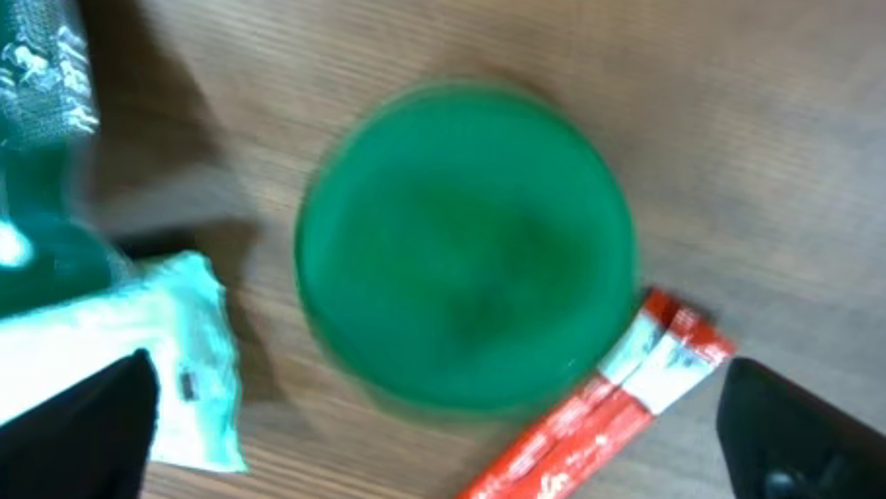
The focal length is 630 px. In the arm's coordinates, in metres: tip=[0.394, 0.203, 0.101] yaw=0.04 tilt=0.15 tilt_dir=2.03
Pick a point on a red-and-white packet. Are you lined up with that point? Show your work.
Red-and-white packet: pixel (670, 349)
Going straight down, the gripper lands at: (461, 158)
Offset right in the picture ≈ 0.071 m
Offset up in the picture ≈ -0.062 m
Picture right, in the arm's axes = (cos(yaw), sin(yaw)) = (cos(0.04), sin(0.04)) = (0.999, 0.040)
Picture up, in the arm's axes = (-sin(yaw), cos(yaw)) = (-0.040, 0.999)
Move = offset right * picture right + offset up * picture up = 0.071 * (0.999, 0.040) + (-0.062) * (-0.040, 0.999) = (0.073, -0.059) m
New position = tip + move = (0.394, 0.203) + (0.073, -0.059) = (0.467, 0.144) m
Length of the move = sqrt(0.073^2 + (-0.059)^2) = 0.094 m
Lined up (within 0.02 m)? 0.094 >= 0.02, so no
